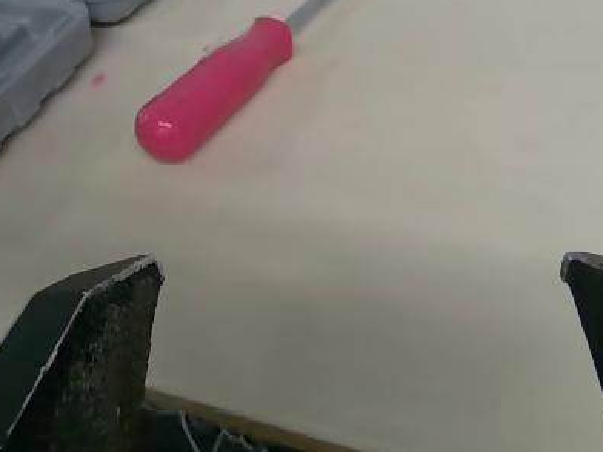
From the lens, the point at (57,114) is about 262 mm away.
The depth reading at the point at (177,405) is 173 mm.
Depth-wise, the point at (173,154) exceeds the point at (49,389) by 170 mm.
